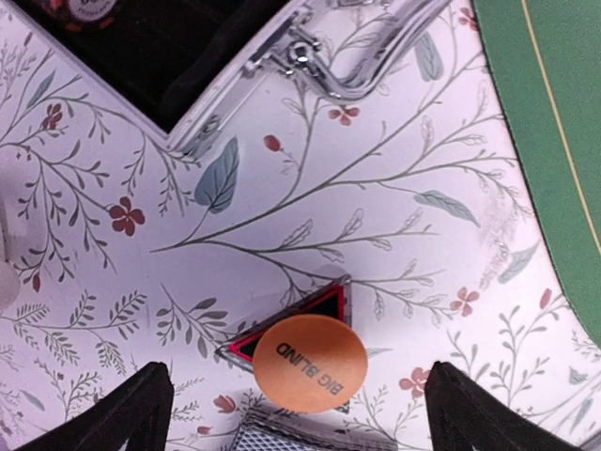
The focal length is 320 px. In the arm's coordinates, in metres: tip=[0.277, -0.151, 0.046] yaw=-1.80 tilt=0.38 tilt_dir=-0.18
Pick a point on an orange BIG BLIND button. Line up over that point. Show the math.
Orange BIG BLIND button: pixel (310, 362)
Going straight down, the gripper lands at: (300, 344)
Error right in the image ≈ 0.004 m
Error up in the image ≈ -0.008 m
Image right, in the arm's axes = (cos(yaw), sin(yaw)) = (cos(-1.80), sin(-1.80)) = (-0.227, -0.974)
Image up, in the arm's axes = (-sin(yaw), cos(yaw)) = (0.974, -0.227)
Move = error right * image right + error up * image up = 0.004 * (-0.227, -0.974) + (-0.008) * (0.974, -0.227) = (-0.009, -0.002) m
New position = tip + move = (0.277, -0.151) + (-0.009, -0.002) = (0.268, -0.153) m
Distance to move = sqrt((-0.009)^2 + (-0.002)^2) = 0.009 m
Lined up before the move (within 0.02 m)? 0.009 < 0.02, so yes
